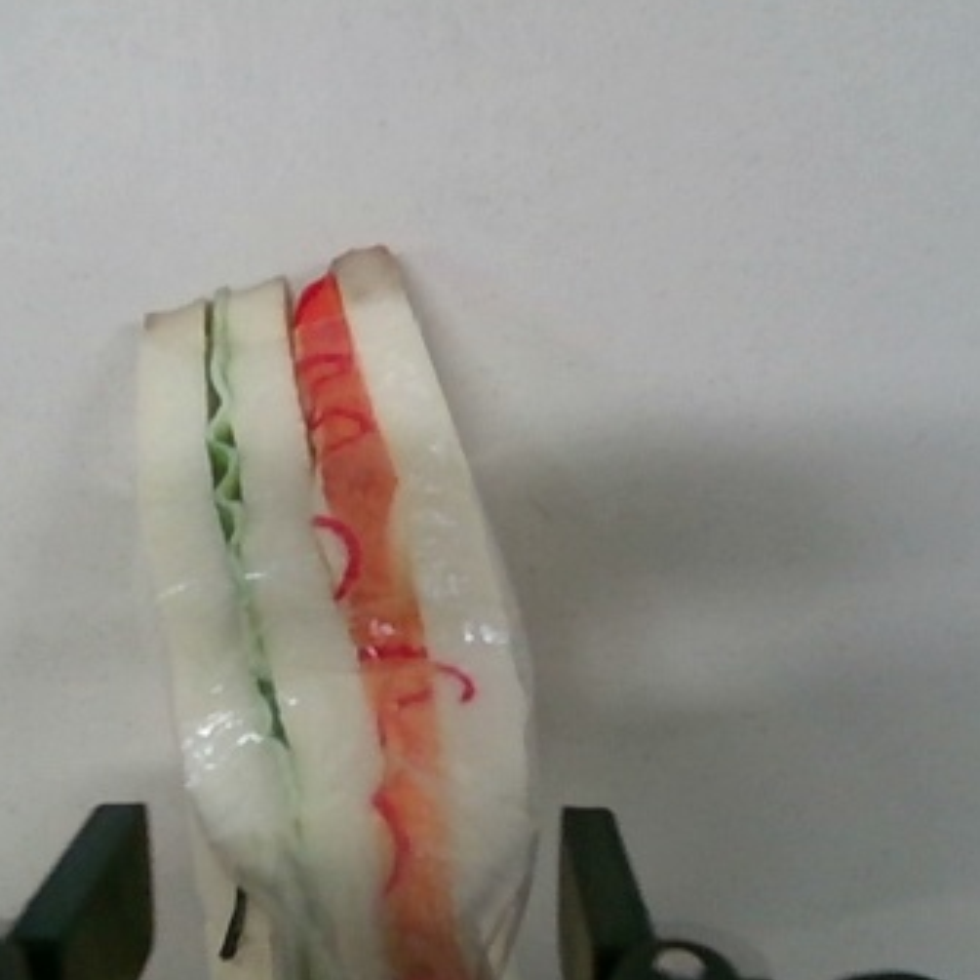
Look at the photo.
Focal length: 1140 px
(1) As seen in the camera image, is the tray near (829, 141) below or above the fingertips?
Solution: Above
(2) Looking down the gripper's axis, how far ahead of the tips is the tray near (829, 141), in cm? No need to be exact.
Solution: Around 7 cm
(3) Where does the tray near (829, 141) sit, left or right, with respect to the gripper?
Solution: Right
